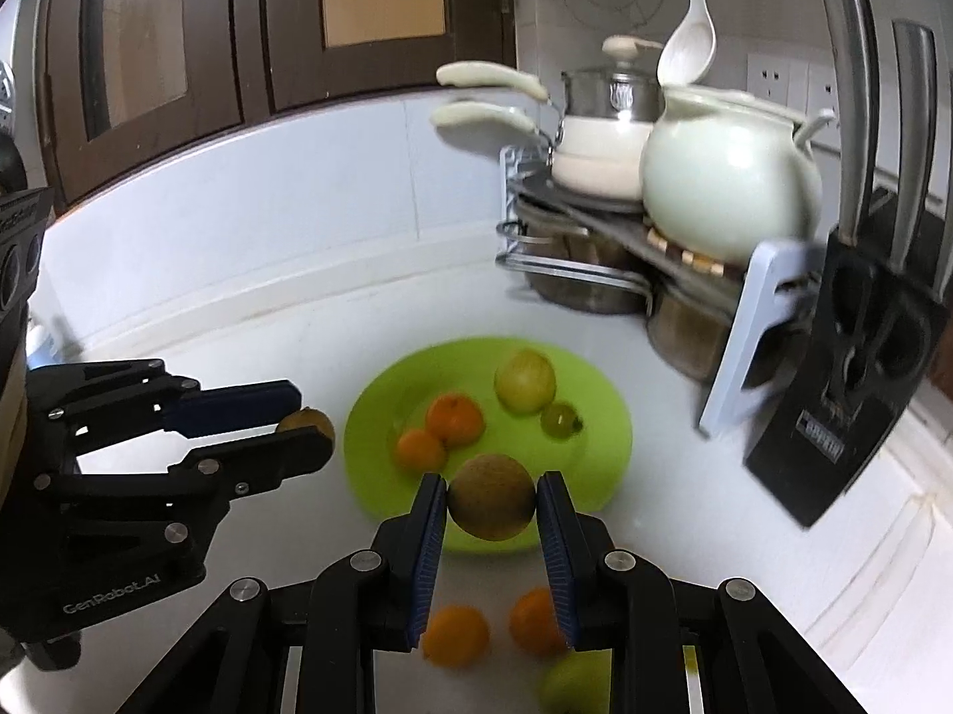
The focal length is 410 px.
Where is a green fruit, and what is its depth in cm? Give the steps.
Location: (524, 385)
Edges: (502, 403), (550, 363)
Apparent span = √((550 - 502)² + (403 - 363)²) = 62 px
Actual span ≈ 4.9 cm
Distance from the camera = focal length × actual span / apparent span = 410 × 4.9 / 62 = 32.4 cm
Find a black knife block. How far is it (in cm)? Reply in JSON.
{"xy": [819, 439], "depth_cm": 21.1}
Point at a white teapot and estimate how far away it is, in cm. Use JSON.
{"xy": [730, 178], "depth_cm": 21.5}
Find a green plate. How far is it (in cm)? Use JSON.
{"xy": [394, 403], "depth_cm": 34.2}
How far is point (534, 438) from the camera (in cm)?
31.5
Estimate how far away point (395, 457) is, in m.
0.299
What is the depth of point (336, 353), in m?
0.426
